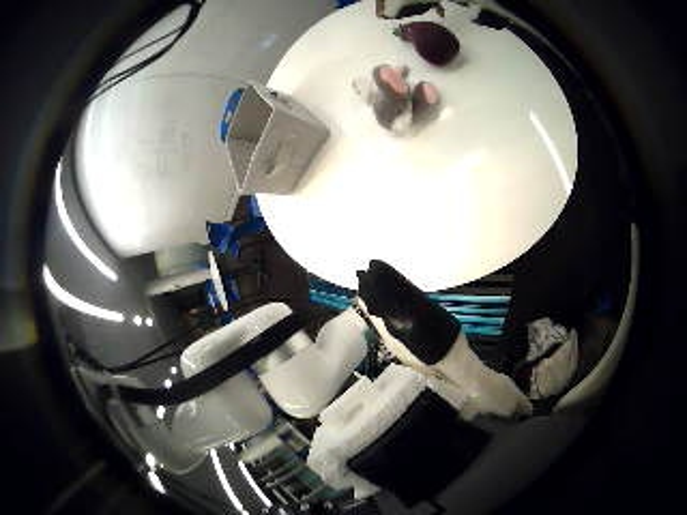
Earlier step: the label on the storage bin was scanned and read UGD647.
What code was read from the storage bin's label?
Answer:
UGD647
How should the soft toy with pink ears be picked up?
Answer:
Gently, around its body
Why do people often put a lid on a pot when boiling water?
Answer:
A lid keeps the heat in, so the water boils sooner.
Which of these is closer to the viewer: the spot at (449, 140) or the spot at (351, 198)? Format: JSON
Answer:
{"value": "spot at (449, 140)"}
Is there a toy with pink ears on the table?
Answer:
Yes, a grey toy with pink ears is on the table.
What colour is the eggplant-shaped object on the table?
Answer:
Dark purple
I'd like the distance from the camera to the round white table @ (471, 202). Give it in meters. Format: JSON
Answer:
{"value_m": 0.205}
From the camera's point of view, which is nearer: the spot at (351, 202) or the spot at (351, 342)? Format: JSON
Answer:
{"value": "spot at (351, 342)"}
